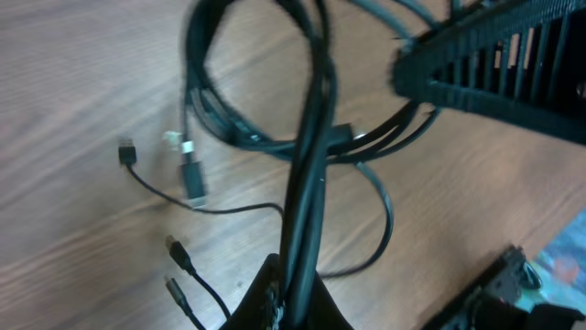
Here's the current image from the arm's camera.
distance from camera to the surface at (247,103): 363 mm
the surface at (147,269) range from camera: 320 mm
the surface at (148,276) distance from viewpoint: 320 mm
distance from the surface at (303,258) to the surface at (67,166): 320 mm
the surface at (303,258) range from camera: 68 mm
the surface at (194,183) depth from viewpoint: 336 mm
the surface at (67,166) z-depth: 293 mm
camera depth of the surface at (96,36): 303 mm
